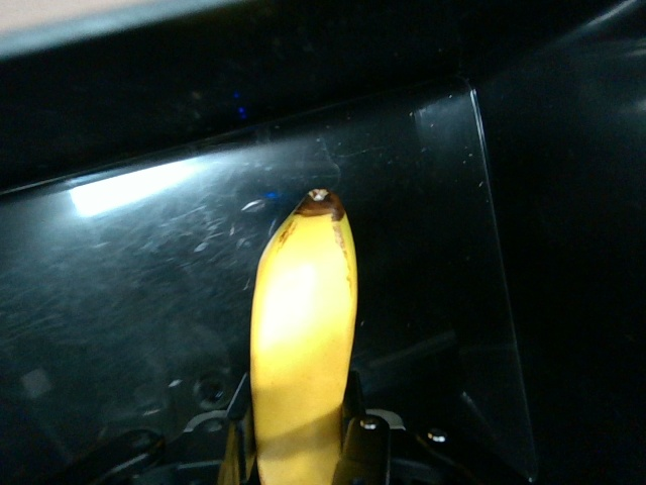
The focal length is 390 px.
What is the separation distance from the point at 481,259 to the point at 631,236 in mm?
65

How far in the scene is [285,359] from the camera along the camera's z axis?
130 millimetres

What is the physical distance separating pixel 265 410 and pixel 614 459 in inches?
5.97

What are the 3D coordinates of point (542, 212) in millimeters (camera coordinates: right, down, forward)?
(90, -14, 162)

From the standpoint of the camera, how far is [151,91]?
0.107m

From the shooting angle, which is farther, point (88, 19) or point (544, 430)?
point (544, 430)

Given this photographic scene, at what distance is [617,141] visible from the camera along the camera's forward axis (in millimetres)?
127

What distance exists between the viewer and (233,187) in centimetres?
17.0

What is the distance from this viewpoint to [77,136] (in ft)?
0.404

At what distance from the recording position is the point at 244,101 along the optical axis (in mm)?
134

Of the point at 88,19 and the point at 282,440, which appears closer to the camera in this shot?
the point at 88,19

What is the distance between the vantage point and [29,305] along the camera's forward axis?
171mm

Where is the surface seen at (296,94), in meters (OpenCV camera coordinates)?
(-0.011, -0.056, 0.142)

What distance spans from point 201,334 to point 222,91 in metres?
0.111

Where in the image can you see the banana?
[303, 333]

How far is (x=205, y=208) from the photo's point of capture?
0.171m

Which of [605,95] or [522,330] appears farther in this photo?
[522,330]

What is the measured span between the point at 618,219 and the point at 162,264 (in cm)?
17.9
